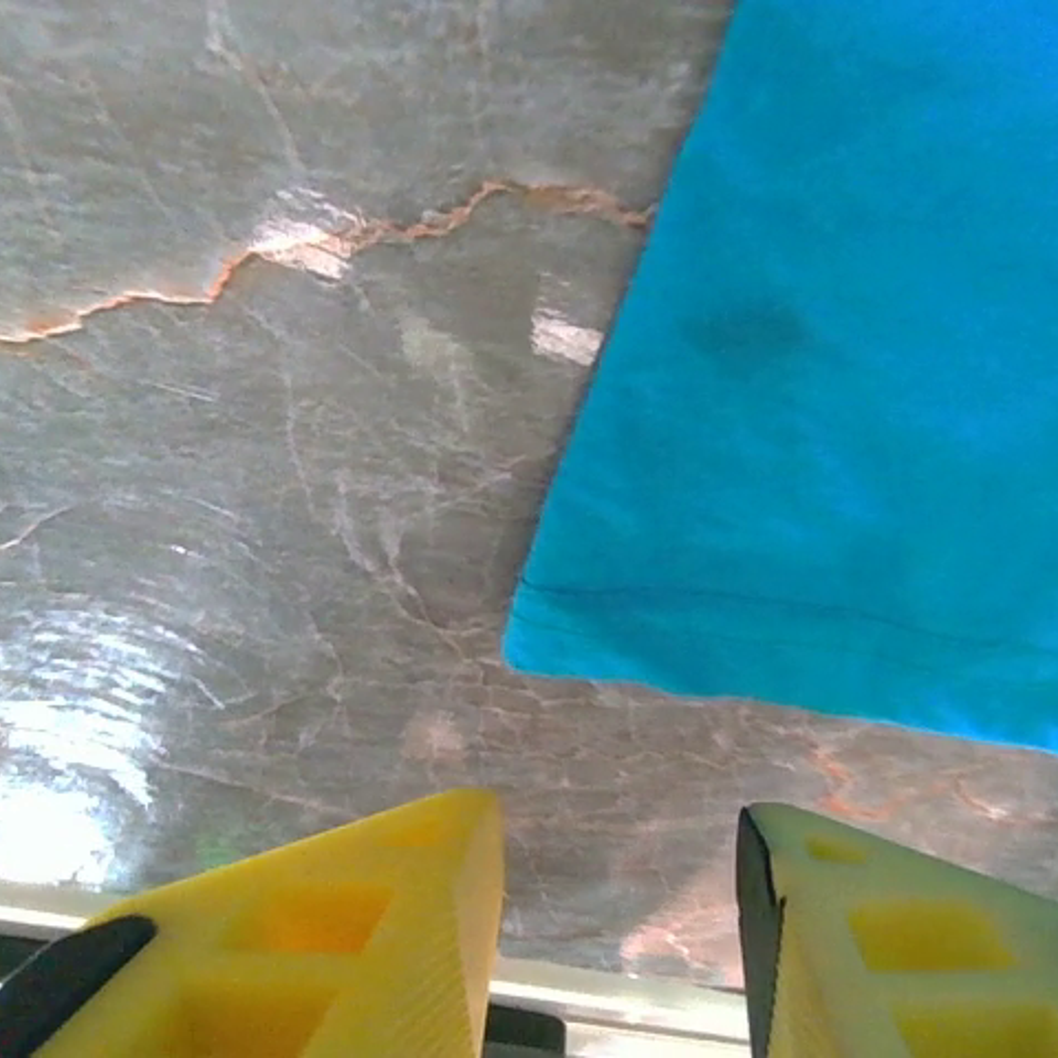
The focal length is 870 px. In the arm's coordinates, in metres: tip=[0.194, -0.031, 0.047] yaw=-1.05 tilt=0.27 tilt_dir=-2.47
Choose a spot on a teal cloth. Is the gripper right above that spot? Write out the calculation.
Teal cloth: pixel (951, 439)
Where the gripper would land: (609, 629)
Error right in the picture ≈ 0.041 m
Error up in the picture ≈ 0.029 m
Picture right, in the arm's axes = (cos(yaw), sin(yaw)) = (cos(-1.05), sin(-1.05)) = (0.498, -0.867)
Picture up, in the arm's axes = (-sin(yaw), cos(yaw)) = (0.867, 0.498)
Move = error right × picture right + error up × picture up = 0.041 × (0.498, -0.867) + 0.029 × (0.867, 0.498) = (0.046, -0.021) m
Goal = tip + move = (0.194, -0.031) + (0.046, -0.021) = (0.240, -0.052) m
Distance to move = √(0.046² + (-0.021)²) = 0.051 m
Lined up (within 0.02 m)? 0.051 ≥ 0.02, so no
